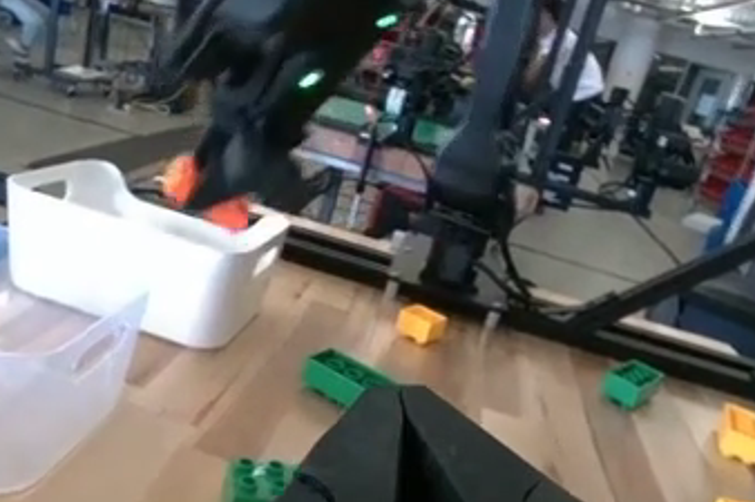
Prompt: If the photo were flipped upside down, which of the green block at (x=340, y=378) or the green brick at (x=260, y=478) would end up nearer the top edge?
1. the green block
2. the green brick
Response: 2.

Prompt: If the gripper's shell got scuffed by the green brick at (x=260, y=478), which side, right or left in the camera's view, would the scuff least likely be on?
1. left
2. right
Response: 2.

